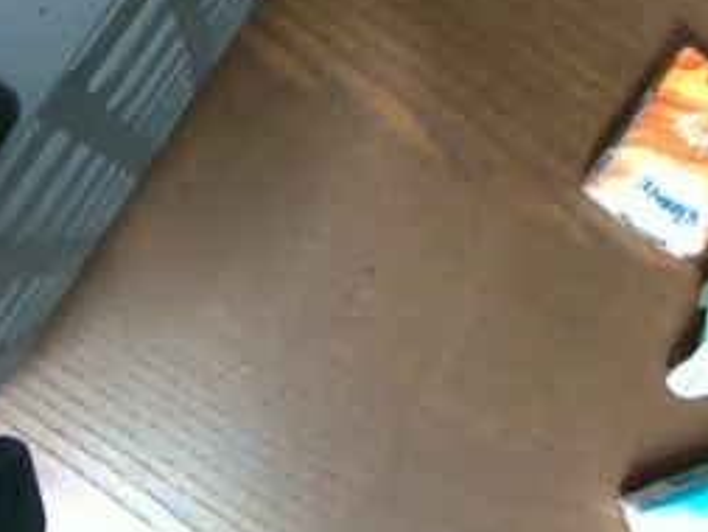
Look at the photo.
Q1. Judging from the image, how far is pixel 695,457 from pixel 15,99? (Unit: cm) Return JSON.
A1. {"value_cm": 34.3}

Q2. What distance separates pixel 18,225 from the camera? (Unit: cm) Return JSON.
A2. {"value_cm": 20.8}

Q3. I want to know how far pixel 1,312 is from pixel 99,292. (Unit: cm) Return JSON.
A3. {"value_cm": 11.6}

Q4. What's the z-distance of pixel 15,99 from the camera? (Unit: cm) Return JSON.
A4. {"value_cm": 11.0}

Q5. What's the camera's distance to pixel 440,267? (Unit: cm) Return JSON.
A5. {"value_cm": 37.9}

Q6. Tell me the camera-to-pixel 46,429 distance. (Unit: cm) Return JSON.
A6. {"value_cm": 37.2}

